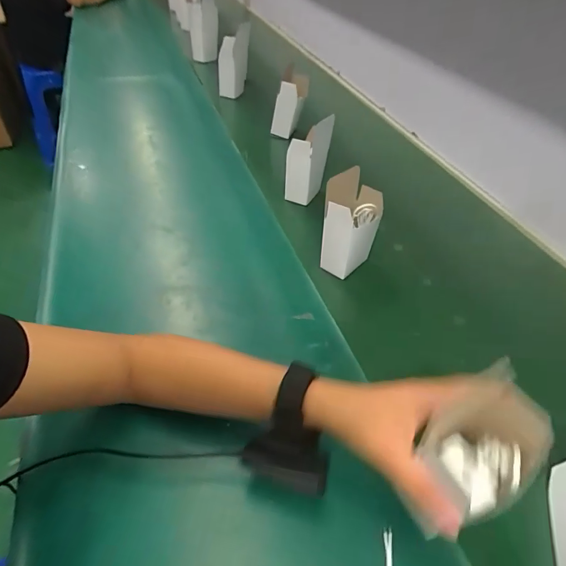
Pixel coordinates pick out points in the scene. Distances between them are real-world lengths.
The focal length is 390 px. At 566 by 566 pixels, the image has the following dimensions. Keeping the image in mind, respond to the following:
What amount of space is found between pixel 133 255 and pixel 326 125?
0.79m

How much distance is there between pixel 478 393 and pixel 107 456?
0.32 meters

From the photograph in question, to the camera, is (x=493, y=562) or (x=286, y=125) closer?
(x=493, y=562)

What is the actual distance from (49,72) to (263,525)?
237.9 centimetres

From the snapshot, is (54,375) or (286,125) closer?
(54,375)

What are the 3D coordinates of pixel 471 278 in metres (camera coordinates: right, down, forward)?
(0.364, -0.009, 0.745)

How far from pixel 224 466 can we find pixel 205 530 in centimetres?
5.1

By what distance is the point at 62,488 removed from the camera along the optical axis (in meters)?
0.34

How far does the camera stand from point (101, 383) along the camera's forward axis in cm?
32.5

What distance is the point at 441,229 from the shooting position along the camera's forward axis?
85.4 cm

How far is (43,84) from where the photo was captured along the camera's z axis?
2.02 m

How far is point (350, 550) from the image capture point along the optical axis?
12.64 inches

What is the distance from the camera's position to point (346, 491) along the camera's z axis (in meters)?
0.34

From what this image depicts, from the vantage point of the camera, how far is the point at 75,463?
13.70 inches

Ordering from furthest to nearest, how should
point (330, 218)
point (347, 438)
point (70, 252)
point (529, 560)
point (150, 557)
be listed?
point (70, 252) → point (330, 218) → point (529, 560) → point (150, 557) → point (347, 438)

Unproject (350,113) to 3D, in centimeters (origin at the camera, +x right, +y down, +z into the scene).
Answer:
(18.1, -45.4, 103.7)

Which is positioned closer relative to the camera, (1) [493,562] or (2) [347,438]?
(2) [347,438]

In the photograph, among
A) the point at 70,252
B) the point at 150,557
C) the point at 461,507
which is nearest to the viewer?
the point at 461,507

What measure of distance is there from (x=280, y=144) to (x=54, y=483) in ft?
2.57

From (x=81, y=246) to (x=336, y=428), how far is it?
109.0 cm

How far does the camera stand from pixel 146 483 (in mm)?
345

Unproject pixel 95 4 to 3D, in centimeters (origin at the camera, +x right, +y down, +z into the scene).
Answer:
(-87.0, -129.6, 179.6)

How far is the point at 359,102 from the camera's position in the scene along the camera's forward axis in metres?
1.04
